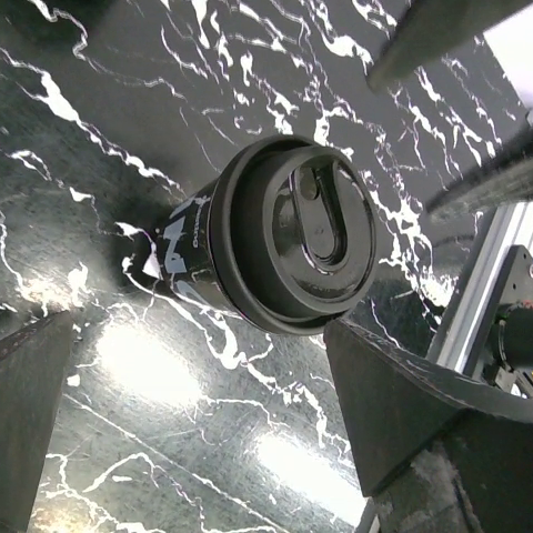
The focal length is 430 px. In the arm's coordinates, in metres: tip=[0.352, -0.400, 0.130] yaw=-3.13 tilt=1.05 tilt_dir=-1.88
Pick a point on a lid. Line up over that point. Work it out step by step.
Lid: at (305, 221)
Where the gripper would land: (105, 321)
Gap right in the picture ≈ 0.048 m
Gap up in the picture ≈ 0.042 m
Picture right, in the arm's axes = (cos(yaw), sin(yaw)) = (cos(-3.13), sin(-3.13)) = (-1.000, -0.012)
Picture up, in the arm's axes = (-sin(yaw), cos(yaw)) = (0.012, -1.000)
Move = gap right × picture right + gap up × picture up = 0.048 × (-1.000, -0.012) + 0.042 × (0.012, -1.000) = (-0.047, -0.043) m
Goal = tip + move = (0.352, -0.400) + (-0.047, -0.043) = (0.305, -0.443) m
Distance to move = √((-0.047)² + (-0.043)²) = 0.064 m
Lined up before the move (within 0.02 m)? 0.064 ≥ 0.02, so no
